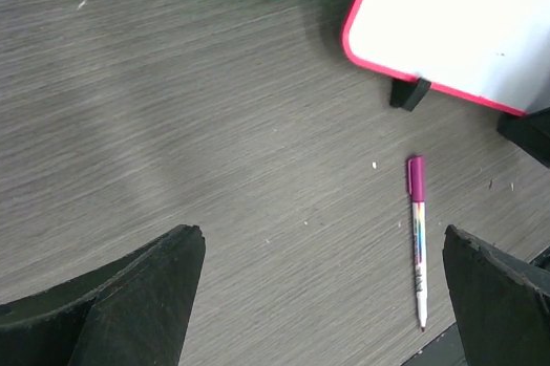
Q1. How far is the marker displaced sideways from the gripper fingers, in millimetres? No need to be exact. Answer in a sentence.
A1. That's 84 mm right.

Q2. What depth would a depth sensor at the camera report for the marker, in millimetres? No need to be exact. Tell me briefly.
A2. About 385 mm.

